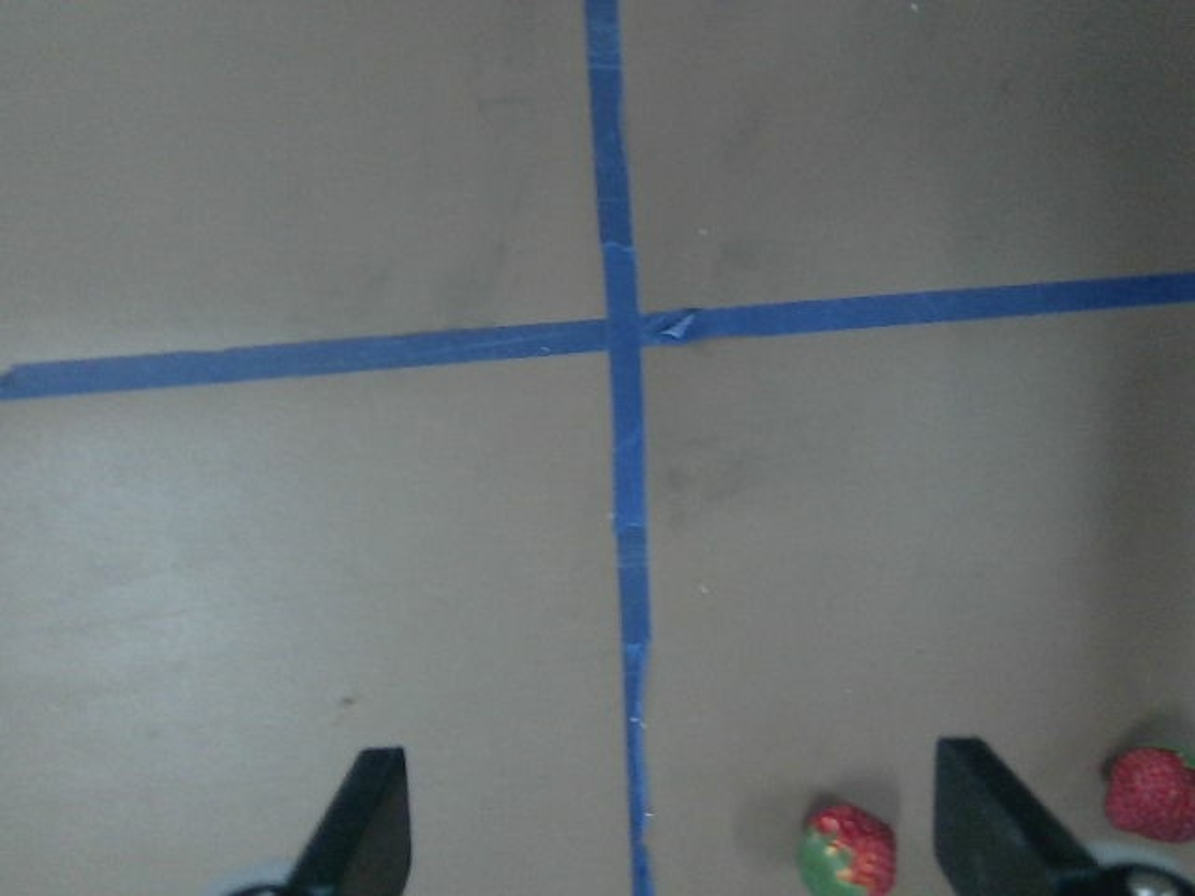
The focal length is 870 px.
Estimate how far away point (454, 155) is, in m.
0.250
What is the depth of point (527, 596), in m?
0.276
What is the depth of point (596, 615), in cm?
28.1
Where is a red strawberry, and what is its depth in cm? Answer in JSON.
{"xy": [1151, 788], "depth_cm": 29.5}
